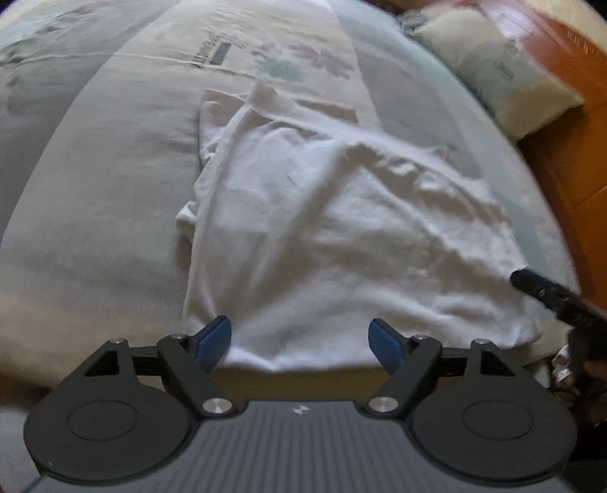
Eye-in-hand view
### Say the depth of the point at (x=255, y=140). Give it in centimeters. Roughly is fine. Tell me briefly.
Roughly 21 centimeters from the viewpoint.

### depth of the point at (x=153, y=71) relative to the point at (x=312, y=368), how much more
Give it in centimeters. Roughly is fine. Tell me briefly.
Roughly 6 centimeters.

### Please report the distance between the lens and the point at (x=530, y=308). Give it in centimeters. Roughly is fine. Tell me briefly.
Around 31 centimeters.

